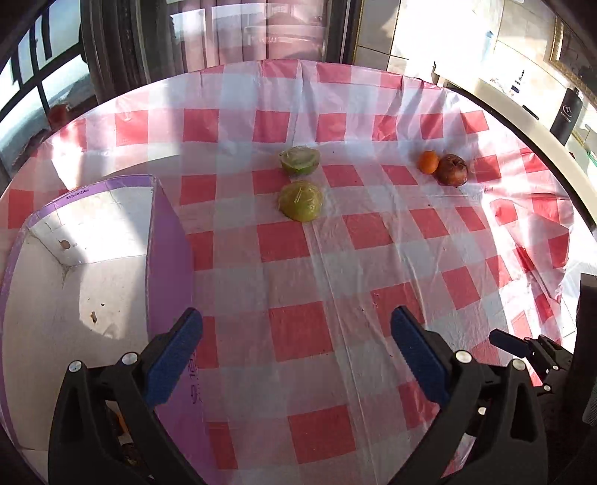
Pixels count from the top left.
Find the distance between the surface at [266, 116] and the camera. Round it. about 31cm
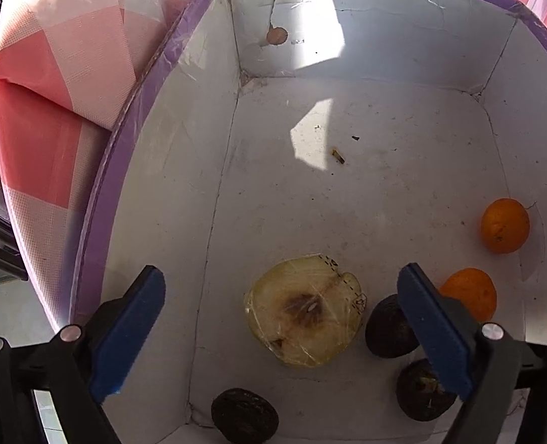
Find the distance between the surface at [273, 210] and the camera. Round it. about 22cm
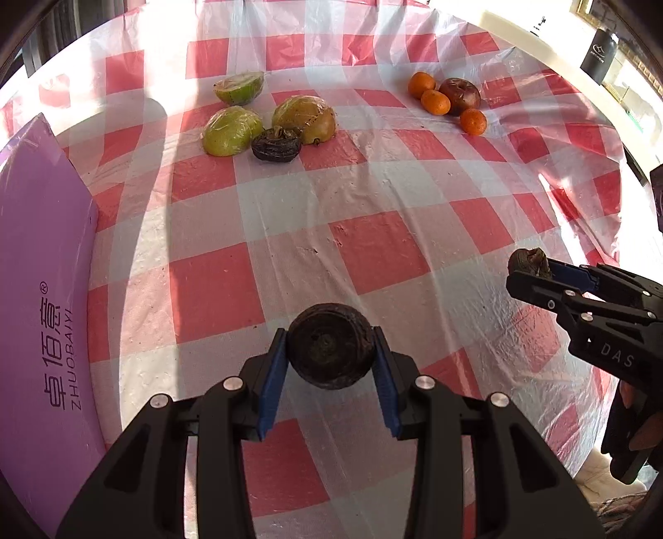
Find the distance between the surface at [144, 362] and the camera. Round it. about 12cm
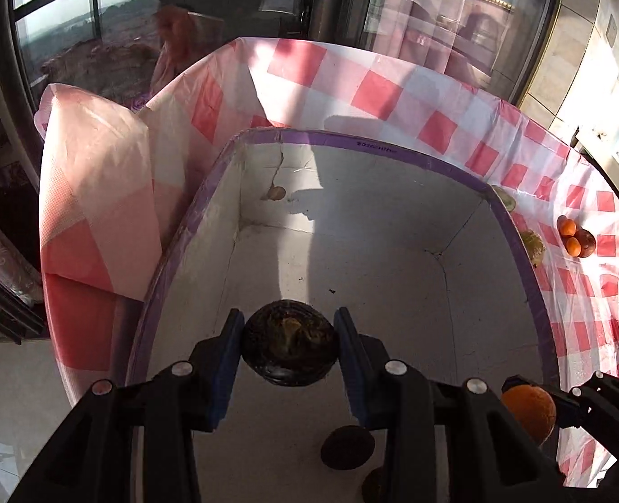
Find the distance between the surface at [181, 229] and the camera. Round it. about 14cm
